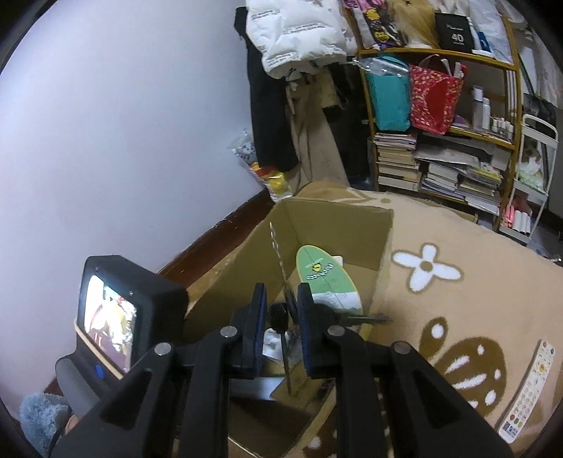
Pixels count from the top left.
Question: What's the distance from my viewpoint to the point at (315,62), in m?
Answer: 0.641

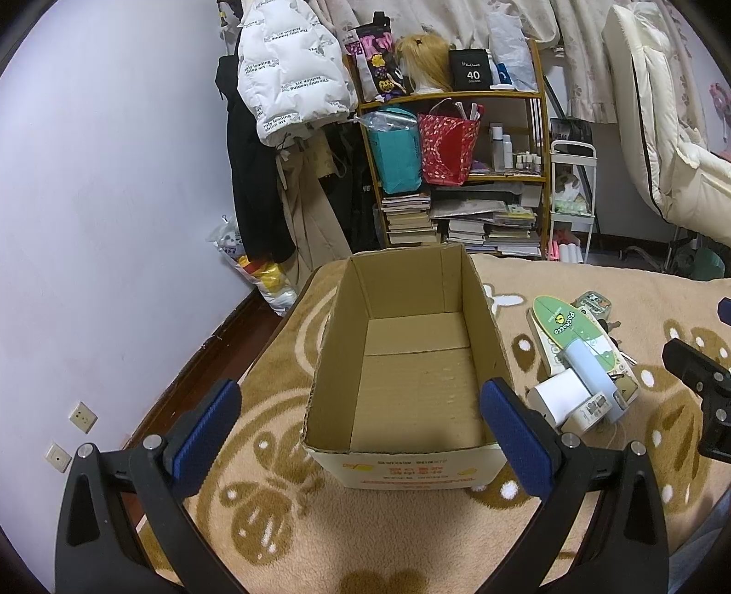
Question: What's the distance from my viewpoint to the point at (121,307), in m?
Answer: 0.683

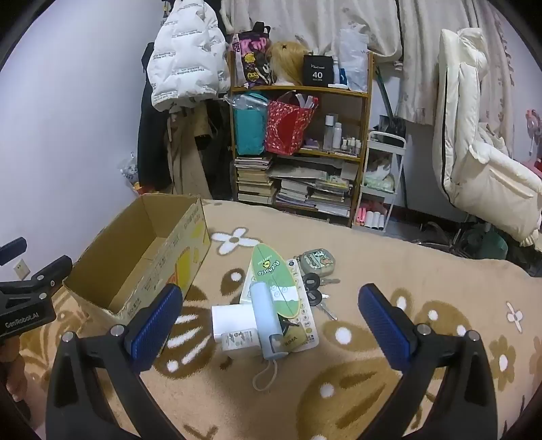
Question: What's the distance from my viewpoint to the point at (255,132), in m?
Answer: 0.943

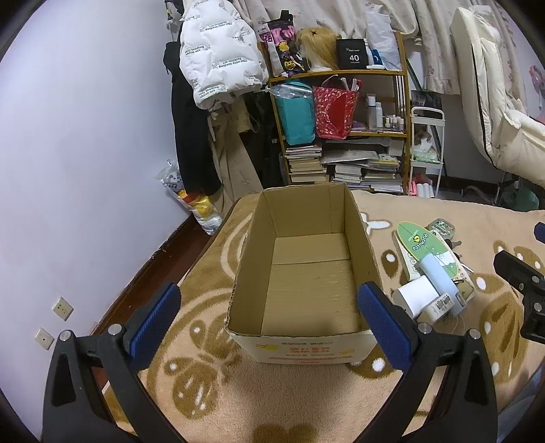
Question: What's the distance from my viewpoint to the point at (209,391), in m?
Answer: 0.204

